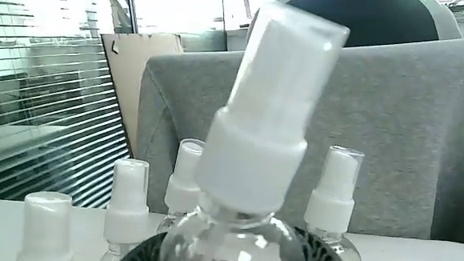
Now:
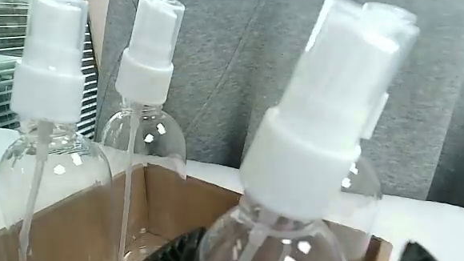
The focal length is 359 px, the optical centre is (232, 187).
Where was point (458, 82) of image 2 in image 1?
[441, 137]
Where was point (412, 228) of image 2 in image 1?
out of view
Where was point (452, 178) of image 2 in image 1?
[450, 217]
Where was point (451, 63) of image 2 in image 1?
[431, 123]
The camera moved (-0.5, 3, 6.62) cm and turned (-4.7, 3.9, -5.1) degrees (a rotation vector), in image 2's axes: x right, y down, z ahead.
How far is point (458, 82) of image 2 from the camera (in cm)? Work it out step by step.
Same point in image 1: (441, 137)
Lens distortion: small
Without the rotation = (441, 137) rotated by (4.7, -3.9, 5.1) degrees = (417, 126)
Disparity in y = 126 - 82 = 44 px
Pixels from centre = 126 - 187 = -61 px
Depth = (focal length * move down - pixels from centre * move ahead) / disparity = (359 * 3 - (-61) * 6.62) / 44 = (1077 - (-403.82)) / 44 = 1480.82 / 44 = 33.7 cm
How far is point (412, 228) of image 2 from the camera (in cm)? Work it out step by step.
Same point in image 1: out of view, so can't triangulate
Depth by eye ≈ 34.1 cm
